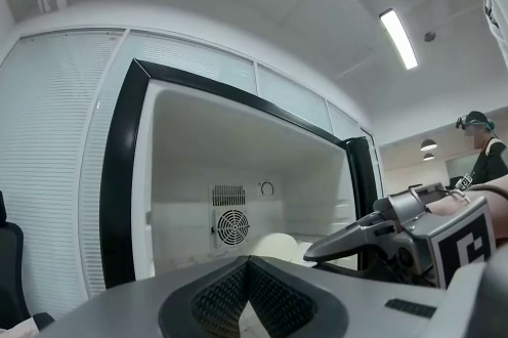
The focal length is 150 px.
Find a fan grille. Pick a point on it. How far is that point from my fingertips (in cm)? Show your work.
Where the fingertips would meet: pixel (258, 253), depth ≈ 11.0 cm
Fan grille: pixel (231, 226), depth ≈ 32.9 cm
Ahead = object depth − fingertip depth = 32.9 − 11.0 = 21.9 cm
Right of the fingertips ≈ -4.2 cm
Down from the fingertips ≈ 4.5 cm
Total distance = √(ahead² + right² + down²) = √(21.9² + (-4.2)² + 4.5²) = 22.7 cm
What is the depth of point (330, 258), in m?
0.141
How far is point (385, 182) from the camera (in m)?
2.769
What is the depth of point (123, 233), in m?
0.078
